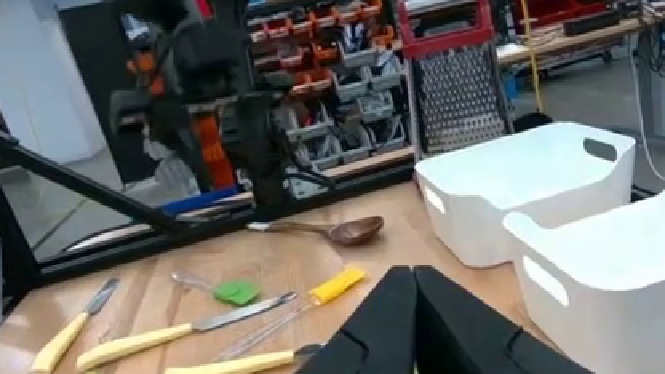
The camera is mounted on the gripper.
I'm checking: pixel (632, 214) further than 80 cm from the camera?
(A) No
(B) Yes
A
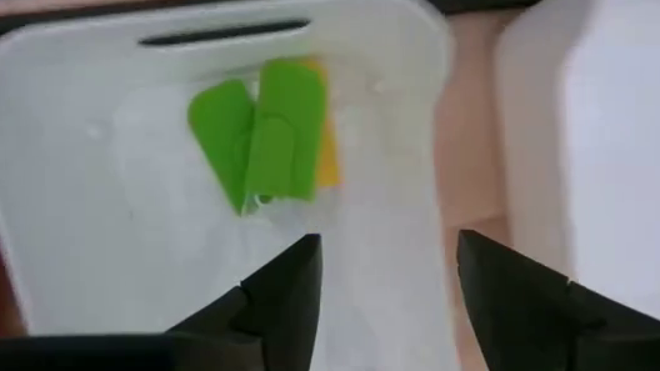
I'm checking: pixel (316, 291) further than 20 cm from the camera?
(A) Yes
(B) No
B
